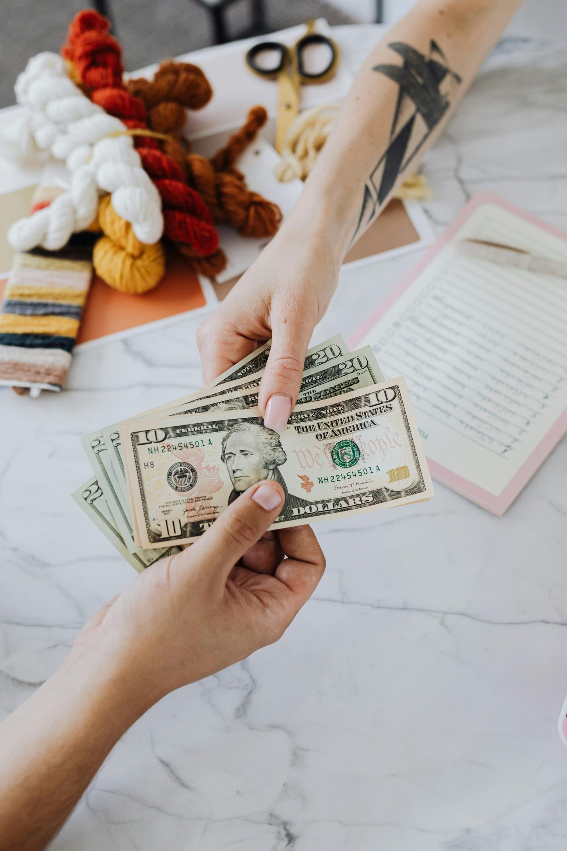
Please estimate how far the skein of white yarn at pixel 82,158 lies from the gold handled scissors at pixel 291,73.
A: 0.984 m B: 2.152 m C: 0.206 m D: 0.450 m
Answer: C
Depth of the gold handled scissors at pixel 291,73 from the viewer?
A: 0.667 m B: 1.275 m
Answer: A
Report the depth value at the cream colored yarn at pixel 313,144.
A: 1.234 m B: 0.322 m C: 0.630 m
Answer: C
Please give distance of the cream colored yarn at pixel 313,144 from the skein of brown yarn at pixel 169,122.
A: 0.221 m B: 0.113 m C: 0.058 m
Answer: B
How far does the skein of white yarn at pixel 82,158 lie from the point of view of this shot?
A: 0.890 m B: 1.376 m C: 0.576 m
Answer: C
